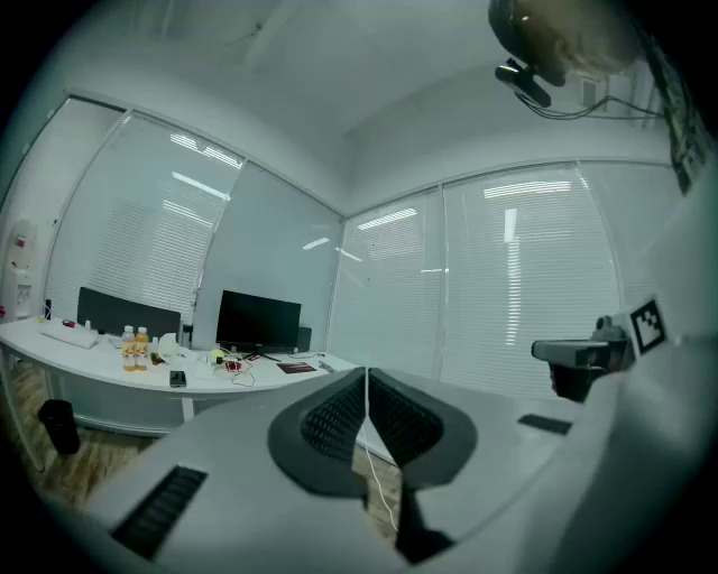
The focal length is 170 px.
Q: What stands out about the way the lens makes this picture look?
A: Wide fisheye distortion with dark corners
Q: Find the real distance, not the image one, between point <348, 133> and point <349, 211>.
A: ~1.46 meters
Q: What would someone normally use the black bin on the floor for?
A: Holding trash
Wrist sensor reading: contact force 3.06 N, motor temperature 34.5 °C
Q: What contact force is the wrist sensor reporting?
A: 3.06 N
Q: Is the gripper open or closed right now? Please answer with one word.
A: Closed
